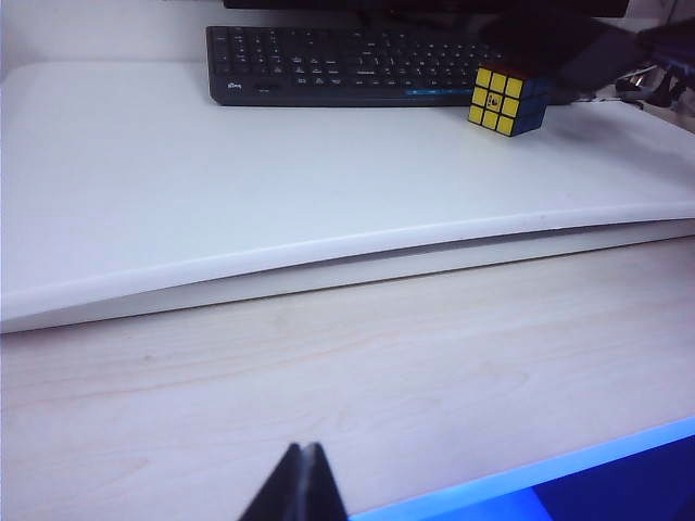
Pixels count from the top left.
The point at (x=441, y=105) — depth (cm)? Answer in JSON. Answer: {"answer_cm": 57.2}
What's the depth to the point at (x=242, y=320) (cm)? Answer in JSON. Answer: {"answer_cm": 33.9}
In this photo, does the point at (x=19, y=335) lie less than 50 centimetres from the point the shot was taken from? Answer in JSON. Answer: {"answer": true}
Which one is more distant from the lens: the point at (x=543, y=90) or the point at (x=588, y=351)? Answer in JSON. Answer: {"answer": "point at (x=543, y=90)"}
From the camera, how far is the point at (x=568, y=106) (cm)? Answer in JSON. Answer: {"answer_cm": 61.5}
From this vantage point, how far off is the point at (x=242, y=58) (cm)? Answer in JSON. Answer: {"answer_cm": 53.8}
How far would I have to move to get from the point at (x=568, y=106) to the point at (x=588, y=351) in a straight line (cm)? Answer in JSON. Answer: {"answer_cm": 38.5}
